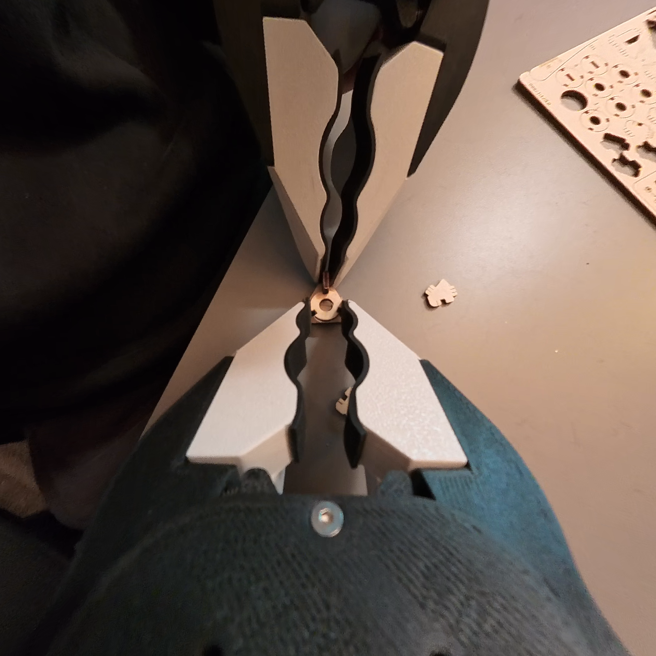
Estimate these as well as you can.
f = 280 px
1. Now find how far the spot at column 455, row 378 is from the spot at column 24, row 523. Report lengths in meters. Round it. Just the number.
0.31
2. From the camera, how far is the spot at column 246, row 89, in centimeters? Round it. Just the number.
9
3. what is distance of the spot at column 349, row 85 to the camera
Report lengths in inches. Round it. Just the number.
5
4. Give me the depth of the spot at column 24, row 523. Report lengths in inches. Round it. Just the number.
8
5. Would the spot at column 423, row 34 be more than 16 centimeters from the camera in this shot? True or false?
false
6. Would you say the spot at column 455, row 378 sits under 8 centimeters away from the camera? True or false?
false
